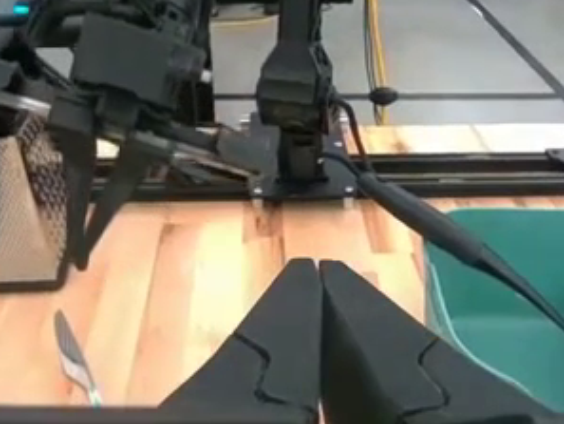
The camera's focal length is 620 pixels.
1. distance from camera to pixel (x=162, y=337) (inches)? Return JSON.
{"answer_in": 22.3}
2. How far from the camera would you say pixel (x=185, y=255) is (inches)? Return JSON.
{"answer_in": 26.0}
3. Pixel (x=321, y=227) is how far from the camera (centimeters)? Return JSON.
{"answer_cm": 70.2}
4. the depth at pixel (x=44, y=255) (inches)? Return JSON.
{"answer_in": 23.9}
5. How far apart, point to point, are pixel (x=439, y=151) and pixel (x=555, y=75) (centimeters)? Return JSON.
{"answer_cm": 276.8}
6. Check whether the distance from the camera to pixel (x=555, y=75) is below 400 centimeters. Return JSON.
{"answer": true}
